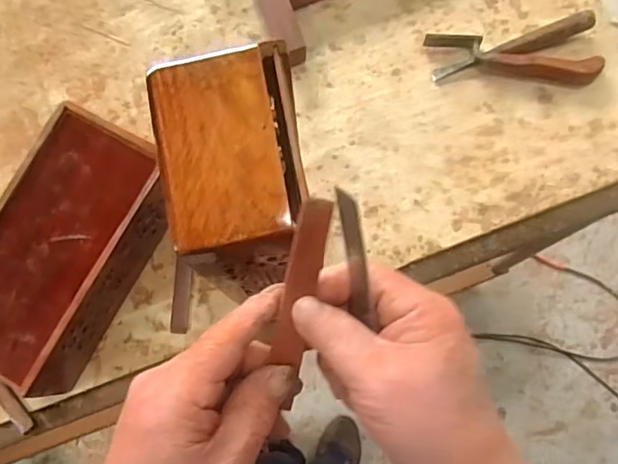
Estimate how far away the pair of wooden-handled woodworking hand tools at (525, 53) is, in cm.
59.3
